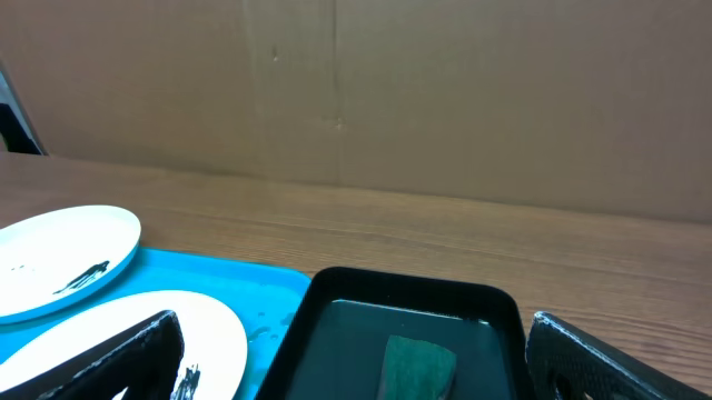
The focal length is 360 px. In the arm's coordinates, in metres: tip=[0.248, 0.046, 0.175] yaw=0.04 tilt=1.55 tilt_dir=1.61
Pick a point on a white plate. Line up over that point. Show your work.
White plate: at (213, 335)
Spot straight below the gripper: below the picture
Error right in the picture ≈ -0.120 m
Error up in the picture ≈ 0.159 m
Picture right, in the arm's axes = (cos(yaw), sin(yaw)) = (cos(0.04), sin(0.04)) = (0.999, 0.040)
Picture up, in the arm's axes = (-sin(yaw), cos(yaw)) = (-0.040, 0.999)
Move = error right × picture right + error up × picture up = -0.120 × (0.999, 0.040) + 0.159 × (-0.040, 0.999) = (-0.126, 0.154) m
Target = tip + move = (0.248, 0.046) + (-0.126, 0.154) = (0.122, 0.200) m
Length of the move = √((-0.126)² + 0.154²) = 0.199 m
Already lined up (within 0.02 m)? 0.199 ≥ 0.02, so no
